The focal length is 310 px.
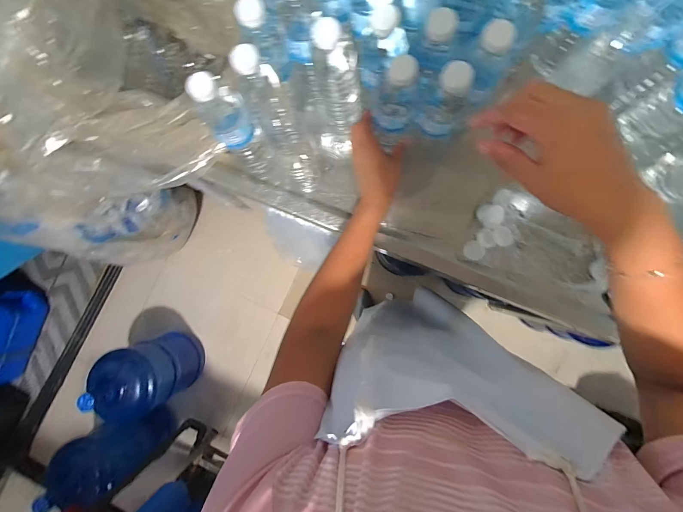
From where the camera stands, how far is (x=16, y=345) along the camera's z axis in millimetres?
1508

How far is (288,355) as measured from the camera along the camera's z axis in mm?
386

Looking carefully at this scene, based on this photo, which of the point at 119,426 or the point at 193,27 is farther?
the point at 119,426

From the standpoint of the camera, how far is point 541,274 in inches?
20.25

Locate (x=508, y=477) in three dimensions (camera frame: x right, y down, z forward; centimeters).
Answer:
(11.0, 14.6, 20.4)

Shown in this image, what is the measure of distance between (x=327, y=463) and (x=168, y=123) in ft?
1.91

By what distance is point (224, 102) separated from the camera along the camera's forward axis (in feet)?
1.25

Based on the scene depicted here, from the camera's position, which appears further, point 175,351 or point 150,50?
point 175,351

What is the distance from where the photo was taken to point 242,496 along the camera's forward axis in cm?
21.4

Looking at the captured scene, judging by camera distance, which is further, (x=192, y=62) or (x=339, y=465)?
(x=192, y=62)

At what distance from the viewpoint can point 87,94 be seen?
1.657ft

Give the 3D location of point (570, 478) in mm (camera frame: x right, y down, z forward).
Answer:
(149, 145, 201)

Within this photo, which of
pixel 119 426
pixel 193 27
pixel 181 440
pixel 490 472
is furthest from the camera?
pixel 181 440

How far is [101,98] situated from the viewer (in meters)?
0.53

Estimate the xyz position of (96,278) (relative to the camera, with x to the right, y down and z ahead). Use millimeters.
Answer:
(-1135, 106, 1433)

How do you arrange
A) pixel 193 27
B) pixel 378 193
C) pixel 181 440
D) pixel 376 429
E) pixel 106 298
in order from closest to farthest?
pixel 376 429
pixel 378 193
pixel 193 27
pixel 181 440
pixel 106 298

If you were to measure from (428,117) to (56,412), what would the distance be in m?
1.96

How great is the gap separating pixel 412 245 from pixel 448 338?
0.18 metres

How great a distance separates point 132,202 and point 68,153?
482 millimetres

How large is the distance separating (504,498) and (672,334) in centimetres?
20.9

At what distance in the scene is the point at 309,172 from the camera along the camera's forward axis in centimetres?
54.9

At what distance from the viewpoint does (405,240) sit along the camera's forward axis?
535mm

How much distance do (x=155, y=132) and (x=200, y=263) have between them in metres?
1.25
